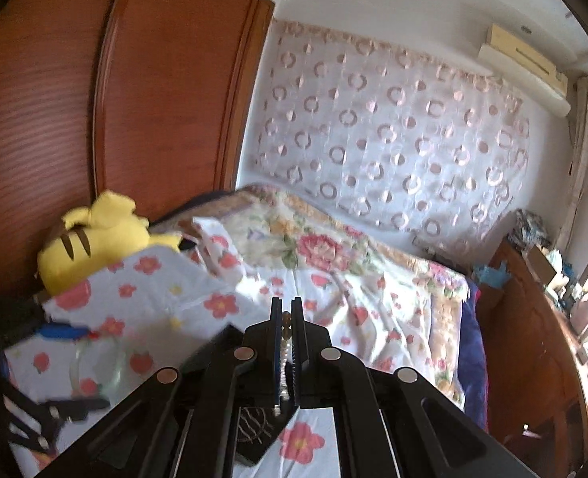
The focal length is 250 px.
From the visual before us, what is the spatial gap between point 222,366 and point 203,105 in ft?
3.834

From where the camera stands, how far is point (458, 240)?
169.8 cm

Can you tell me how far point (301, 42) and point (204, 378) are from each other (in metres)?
2.306

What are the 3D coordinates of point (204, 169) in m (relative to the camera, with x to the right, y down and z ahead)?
(-0.460, -0.360, 1.175)

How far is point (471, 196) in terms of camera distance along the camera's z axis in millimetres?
1535

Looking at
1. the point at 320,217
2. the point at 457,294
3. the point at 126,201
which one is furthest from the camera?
the point at 320,217

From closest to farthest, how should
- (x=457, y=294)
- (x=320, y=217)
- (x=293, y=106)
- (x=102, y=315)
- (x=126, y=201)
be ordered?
(x=102, y=315) → (x=126, y=201) → (x=457, y=294) → (x=320, y=217) → (x=293, y=106)

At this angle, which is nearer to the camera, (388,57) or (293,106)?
(388,57)

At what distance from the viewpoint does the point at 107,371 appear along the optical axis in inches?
8.50

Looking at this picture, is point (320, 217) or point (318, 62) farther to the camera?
point (318, 62)

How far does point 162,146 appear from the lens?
2.833 ft

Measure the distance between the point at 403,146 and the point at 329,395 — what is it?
195.5 cm

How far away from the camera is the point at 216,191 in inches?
51.43

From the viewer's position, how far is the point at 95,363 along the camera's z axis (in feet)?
0.712

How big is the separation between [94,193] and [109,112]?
29.8cm

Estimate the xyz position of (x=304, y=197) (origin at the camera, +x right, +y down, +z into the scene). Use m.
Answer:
(0.097, -0.376, 2.191)

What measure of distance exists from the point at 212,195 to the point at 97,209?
2.494 ft

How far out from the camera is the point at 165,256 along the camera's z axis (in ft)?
1.441

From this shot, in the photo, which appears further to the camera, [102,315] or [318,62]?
[318,62]

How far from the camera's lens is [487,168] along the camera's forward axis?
1394 millimetres

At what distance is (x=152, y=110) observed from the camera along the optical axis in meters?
0.726

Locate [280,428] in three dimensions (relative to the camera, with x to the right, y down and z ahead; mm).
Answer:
(-11, 187, 190)

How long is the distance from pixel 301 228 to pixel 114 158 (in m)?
0.900
